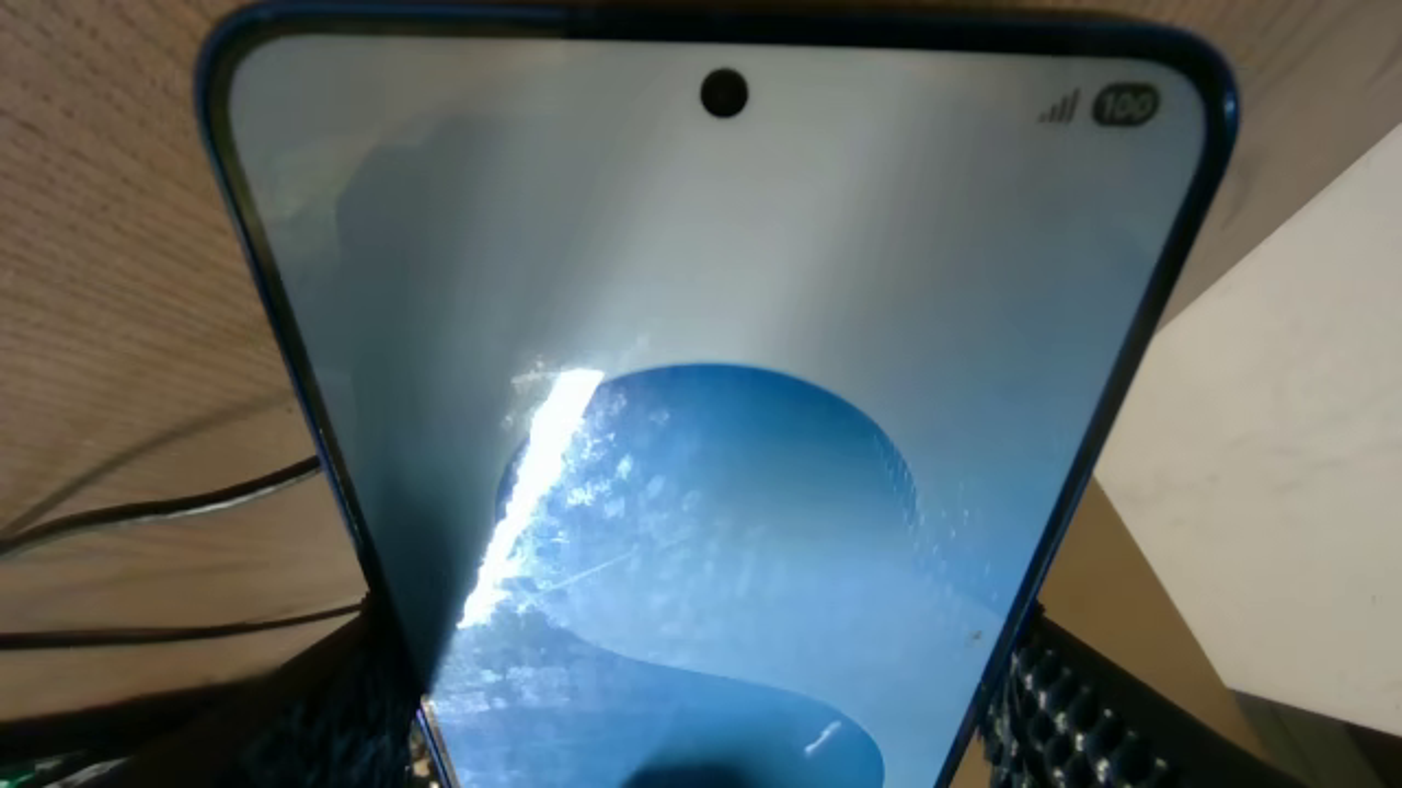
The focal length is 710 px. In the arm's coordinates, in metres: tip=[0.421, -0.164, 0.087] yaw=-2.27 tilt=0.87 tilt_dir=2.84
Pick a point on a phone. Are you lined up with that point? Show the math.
Phone: at (713, 272)
Going straight down, the gripper lands at: (699, 646)
Offset right in the image ≈ 0.015 m
Offset up in the image ≈ 0.043 m
Image right, in the arm's axes = (cos(yaw), sin(yaw)) = (cos(-2.27), sin(-2.27)) = (-0.644, -0.765)
Image up, in the arm's axes = (-sin(yaw), cos(yaw)) = (0.765, -0.644)
Move = offset right * image right + offset up * image up = 0.015 * (-0.644, -0.765) + 0.043 * (0.765, -0.644) = (0.023, -0.039) m
New position = tip + move = (0.421, -0.164) + (0.023, -0.039) = (0.444, -0.203) m
Distance to move = sqrt(0.023^2 + (-0.039)^2) = 0.045 m
Lined up (within 0.02 m)? 0.045 >= 0.02, so no
